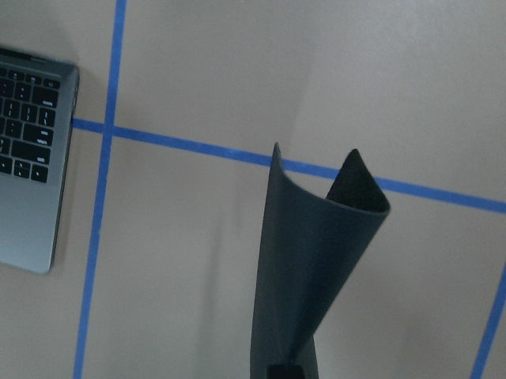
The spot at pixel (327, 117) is 0 mm above the table.
